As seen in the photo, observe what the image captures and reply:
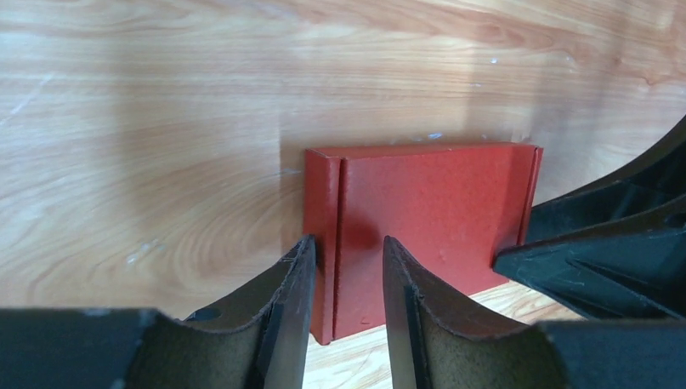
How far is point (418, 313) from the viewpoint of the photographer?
0.254ft

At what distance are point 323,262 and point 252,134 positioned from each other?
57mm

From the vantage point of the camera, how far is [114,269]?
130 millimetres

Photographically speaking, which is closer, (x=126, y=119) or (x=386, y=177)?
(x=126, y=119)

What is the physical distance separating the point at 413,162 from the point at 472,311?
8.5cm

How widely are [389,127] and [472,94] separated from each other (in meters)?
0.056

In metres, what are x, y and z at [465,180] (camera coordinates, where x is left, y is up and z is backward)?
(-0.057, 0.007, -0.170)

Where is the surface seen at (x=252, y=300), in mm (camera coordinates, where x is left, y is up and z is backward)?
(20, -24, -82)

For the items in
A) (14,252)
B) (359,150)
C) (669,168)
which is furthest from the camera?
(669,168)

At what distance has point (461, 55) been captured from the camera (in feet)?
0.602

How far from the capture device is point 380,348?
20.9cm

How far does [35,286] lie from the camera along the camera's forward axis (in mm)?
120

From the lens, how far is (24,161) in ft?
0.363

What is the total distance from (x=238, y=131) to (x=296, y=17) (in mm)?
48

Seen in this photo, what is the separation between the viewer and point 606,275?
0.544 feet

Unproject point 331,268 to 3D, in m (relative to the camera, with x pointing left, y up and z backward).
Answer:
(0.004, -0.029, -0.146)

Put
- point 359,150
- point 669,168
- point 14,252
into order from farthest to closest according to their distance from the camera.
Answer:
point 669,168 > point 359,150 > point 14,252

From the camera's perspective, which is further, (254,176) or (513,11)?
(513,11)

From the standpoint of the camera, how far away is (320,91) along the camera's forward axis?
0.151 metres

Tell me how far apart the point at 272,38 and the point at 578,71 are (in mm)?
207

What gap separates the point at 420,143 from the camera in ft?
0.606

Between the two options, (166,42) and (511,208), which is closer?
(166,42)

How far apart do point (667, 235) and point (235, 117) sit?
0.178 m
